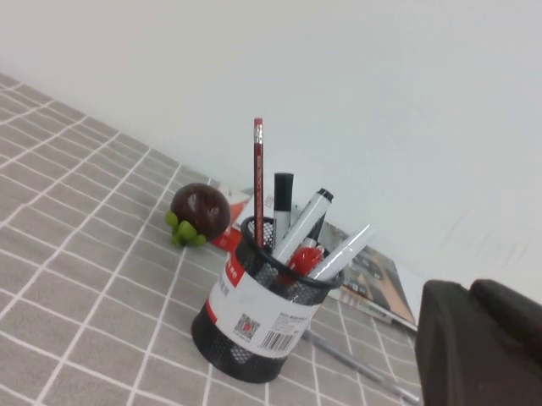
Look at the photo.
Tell me the distance from the camera to point [284, 71].
Options: 40.1 cm | 72.8 cm
72.8 cm
Tell me the distance from the camera to point [498, 244].
Options: 156.8 cm | 81.2 cm
81.2 cm
Tell me the distance from the camera to point [137, 138].
Options: 77.1 cm | 45.7 cm | 27.1 cm
77.1 cm
Tell me the distance from the camera to point [471, 237].
Options: 126.6 cm | 81.0 cm
81.0 cm
Tell me the distance from the camera to point [153, 125].
Options: 76.5 cm | 49.6 cm
76.5 cm
Tell me the distance from the camera to point [349, 343].
Options: 53.2 cm | 204.4 cm | 83.4 cm | 130.5 cm
53.2 cm
Depth to point [515, 386], please.
Options: 3.0 cm | 6.3 cm | 4.4 cm
6.3 cm
How far apart are point [284, 71] and point [498, 244] in real space, point to point?
Options: 43.0 cm | 86.5 cm | 61.0 cm
43.0 cm
